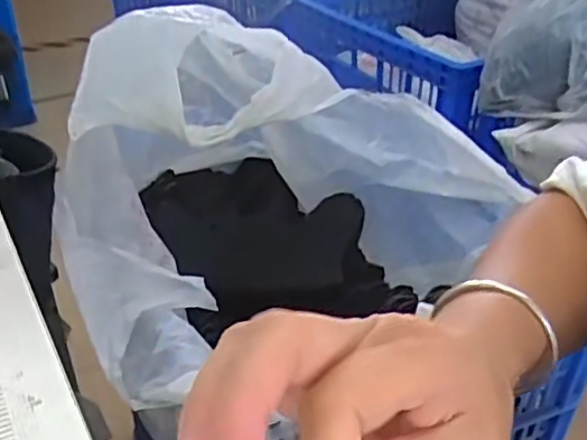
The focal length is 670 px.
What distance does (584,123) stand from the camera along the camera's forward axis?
1064mm

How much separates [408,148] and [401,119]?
45mm

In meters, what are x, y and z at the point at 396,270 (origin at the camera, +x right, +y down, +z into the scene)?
(0.128, 0.065, 0.849)

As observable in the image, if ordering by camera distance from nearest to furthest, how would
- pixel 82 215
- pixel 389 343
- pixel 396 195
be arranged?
pixel 389 343 < pixel 82 215 < pixel 396 195

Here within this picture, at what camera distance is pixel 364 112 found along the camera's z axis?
853mm

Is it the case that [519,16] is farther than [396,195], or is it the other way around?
[519,16]

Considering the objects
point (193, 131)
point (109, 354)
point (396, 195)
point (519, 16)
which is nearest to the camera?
point (109, 354)

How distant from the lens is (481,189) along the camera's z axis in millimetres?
772

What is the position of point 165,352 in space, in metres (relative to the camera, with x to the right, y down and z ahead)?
(-0.109, 0.112, 0.555)

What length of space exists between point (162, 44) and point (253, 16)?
1370 mm

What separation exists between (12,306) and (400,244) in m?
0.579

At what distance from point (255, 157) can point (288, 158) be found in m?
0.160

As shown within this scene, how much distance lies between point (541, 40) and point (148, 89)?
25.52 inches

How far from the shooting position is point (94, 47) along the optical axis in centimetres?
64.5

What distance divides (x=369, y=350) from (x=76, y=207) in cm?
47.2

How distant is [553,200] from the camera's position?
376 mm

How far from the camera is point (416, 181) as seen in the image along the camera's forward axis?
2.615 ft

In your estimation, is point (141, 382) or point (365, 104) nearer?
point (141, 382)

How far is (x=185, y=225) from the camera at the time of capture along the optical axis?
0.823 metres

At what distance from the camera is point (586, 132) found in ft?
3.503

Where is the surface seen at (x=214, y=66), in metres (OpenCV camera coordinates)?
(-0.101, -0.192, 0.863)

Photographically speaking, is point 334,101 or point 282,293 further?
point 334,101

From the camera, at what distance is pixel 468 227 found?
2.537 ft
